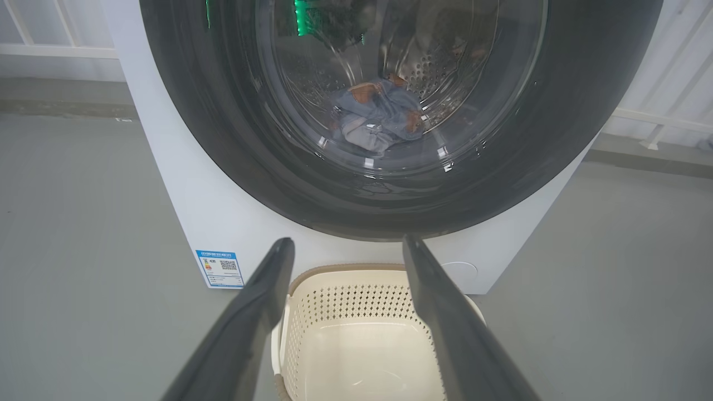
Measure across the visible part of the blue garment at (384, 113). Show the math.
True size ≈ 13.1 cm
Edge pixels: (339, 129), (419, 102)
Size in pixels = sqrt((419 - 339)^2 + (129 - 102)^2) = 84 px
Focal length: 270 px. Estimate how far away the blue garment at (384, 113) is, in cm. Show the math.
Distance from the camera = focal length * true size / size in pixels = 270 * 13.1 / 84 = 42.1 cm
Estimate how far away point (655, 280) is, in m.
0.67
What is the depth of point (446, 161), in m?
0.38
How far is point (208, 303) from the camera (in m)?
0.52
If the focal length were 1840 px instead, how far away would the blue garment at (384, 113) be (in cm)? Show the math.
Distance from the camera = focal length * true size / size in pixels = 1840 * 13.1 / 84 = 287.0 cm
